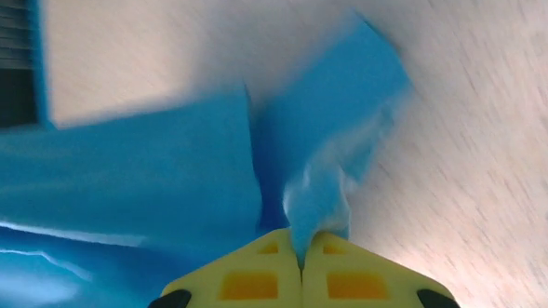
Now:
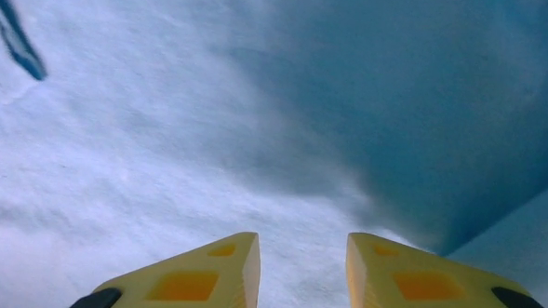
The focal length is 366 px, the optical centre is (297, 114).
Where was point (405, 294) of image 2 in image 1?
on the gripper
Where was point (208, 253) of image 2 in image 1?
on the gripper
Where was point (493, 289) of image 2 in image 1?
on the gripper
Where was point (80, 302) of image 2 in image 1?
on the gripper
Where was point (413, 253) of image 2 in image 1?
on the gripper
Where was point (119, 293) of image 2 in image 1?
on the gripper
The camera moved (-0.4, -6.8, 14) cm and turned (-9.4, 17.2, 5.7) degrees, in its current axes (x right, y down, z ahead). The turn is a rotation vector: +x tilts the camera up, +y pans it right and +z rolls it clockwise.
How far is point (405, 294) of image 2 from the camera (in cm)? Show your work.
Match in image 1: it moves with the camera, so can't triangulate
Estimated depth ≈ 7.0 cm
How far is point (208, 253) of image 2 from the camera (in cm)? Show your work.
Match in image 1: it moves with the camera, so can't triangulate
Estimated depth ≈ 7.7 cm
